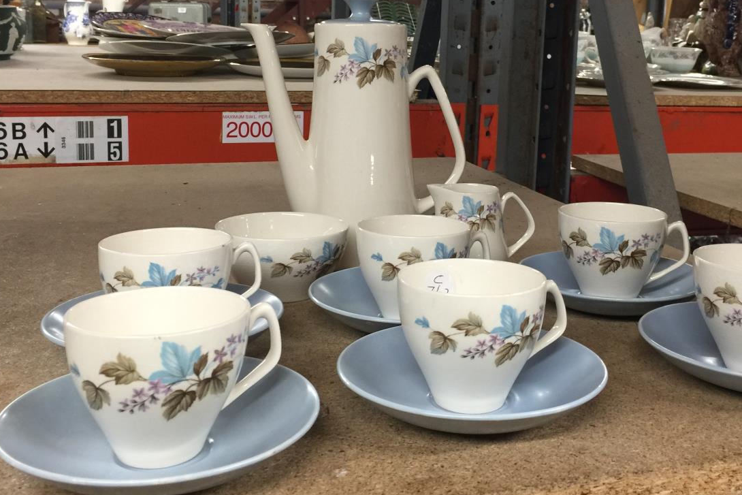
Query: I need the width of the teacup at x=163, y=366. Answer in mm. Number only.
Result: 82
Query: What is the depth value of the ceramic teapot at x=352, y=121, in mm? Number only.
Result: 891
